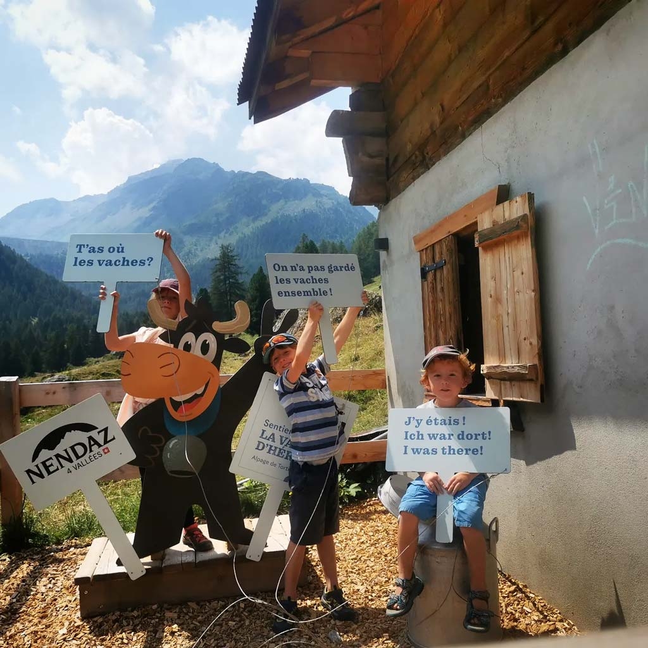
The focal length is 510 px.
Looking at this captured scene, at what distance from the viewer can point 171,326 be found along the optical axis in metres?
3.04

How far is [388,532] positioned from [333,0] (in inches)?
180

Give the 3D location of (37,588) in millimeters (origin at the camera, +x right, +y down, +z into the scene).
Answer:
(-1852, 1709, 3281)

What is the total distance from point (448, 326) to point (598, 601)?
6.86ft

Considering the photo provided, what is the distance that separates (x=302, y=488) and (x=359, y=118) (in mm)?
3990

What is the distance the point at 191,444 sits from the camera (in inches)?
122

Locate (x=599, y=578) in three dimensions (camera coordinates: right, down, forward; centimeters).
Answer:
(138, 127, 253)

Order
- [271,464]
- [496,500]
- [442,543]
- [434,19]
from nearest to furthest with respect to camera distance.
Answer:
[442,543], [271,464], [496,500], [434,19]

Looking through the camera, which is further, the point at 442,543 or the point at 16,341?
the point at 16,341

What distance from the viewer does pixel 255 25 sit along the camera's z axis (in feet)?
14.1

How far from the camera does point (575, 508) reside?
2688 mm

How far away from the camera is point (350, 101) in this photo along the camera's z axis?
5.46 meters

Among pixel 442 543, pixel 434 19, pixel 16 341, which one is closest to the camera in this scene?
pixel 442 543

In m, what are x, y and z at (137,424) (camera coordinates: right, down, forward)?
(-1.13, 0.61, 3.06)

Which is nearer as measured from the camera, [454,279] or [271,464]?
[271,464]

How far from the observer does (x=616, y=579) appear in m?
2.42

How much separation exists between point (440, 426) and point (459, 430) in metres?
0.10

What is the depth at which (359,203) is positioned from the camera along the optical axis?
5.54m

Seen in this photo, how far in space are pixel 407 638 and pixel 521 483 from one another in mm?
1181

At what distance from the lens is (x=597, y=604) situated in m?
2.55

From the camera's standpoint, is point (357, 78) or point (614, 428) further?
point (357, 78)

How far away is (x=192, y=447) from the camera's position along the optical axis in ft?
10.1

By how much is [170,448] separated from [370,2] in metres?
4.34
